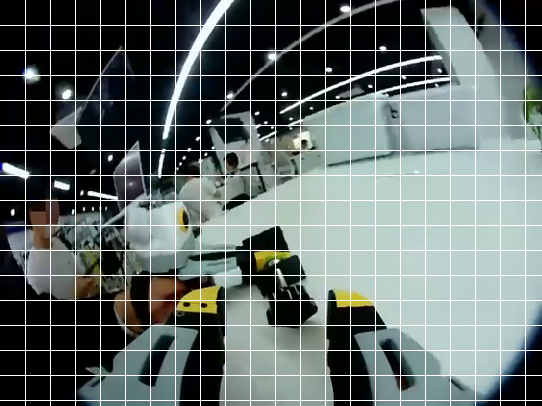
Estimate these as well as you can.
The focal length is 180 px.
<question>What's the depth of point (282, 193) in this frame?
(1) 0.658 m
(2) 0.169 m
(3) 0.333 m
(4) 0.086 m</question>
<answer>(1) 0.658 m</answer>
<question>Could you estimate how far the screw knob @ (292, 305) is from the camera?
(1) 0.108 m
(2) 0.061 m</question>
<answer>(1) 0.108 m</answer>
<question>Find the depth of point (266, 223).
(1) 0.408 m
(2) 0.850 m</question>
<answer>(1) 0.408 m</answer>
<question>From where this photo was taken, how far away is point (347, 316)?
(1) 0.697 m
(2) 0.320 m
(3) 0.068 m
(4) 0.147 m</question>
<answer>(3) 0.068 m</answer>
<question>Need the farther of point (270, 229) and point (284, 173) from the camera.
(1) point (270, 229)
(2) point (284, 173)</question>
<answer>(2) point (284, 173)</answer>
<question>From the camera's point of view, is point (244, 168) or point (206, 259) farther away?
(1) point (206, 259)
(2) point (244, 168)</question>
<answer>(2) point (244, 168)</answer>
